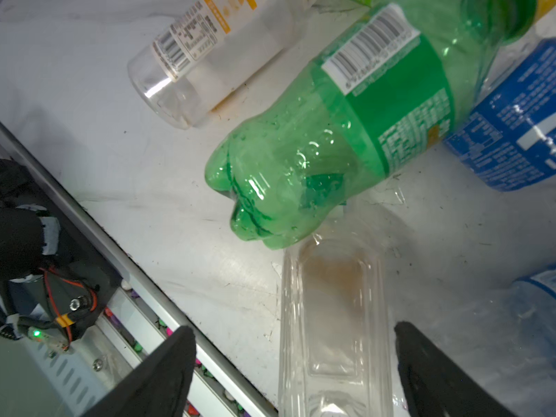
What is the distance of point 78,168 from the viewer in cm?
25.3

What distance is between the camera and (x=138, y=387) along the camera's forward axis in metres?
0.07

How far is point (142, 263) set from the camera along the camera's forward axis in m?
0.22

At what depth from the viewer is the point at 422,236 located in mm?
161

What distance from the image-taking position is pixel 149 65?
0.17m

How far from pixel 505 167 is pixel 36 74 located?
1.467ft

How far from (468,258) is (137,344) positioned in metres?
0.28

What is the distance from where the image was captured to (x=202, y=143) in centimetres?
21.6

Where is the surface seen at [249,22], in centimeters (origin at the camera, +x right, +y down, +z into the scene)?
(-1.9, -11.8, 15.8)

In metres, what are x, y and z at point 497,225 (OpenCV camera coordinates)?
(0.149, 0.011, 0.149)

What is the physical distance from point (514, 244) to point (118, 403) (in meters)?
0.21

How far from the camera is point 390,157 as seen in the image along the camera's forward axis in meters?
0.09

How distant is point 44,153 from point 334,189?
327 millimetres

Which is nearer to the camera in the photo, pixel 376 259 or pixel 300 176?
pixel 300 176

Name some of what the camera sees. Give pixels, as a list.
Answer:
- flattened clear bottle [334,325]

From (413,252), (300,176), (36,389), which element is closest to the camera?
(300,176)

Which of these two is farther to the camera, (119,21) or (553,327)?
(119,21)

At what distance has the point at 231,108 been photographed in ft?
0.69
